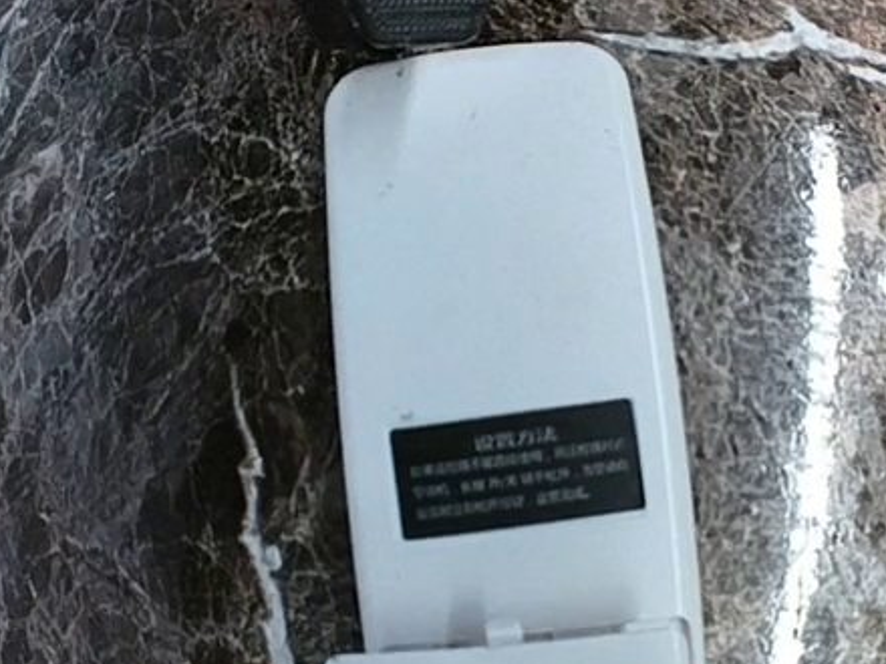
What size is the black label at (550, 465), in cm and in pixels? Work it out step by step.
Physical span ≈ 3.7 cm
Endpoints: (397, 486), (636, 454)
Span in the image = √((636 − 397)² + (486 − 454)²) = 241 px
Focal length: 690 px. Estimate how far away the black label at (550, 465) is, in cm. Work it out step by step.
Distance = focal length × physical span / span in the image = 690 × 3.7 / 241 = 10.6 cm
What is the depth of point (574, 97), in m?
0.106
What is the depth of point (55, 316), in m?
0.127
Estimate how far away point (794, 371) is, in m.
0.121
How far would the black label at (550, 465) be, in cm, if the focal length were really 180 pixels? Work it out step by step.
Distance = focal length × physical span / span in the image = 180 × 3.7 / 241 = 2.8 cm
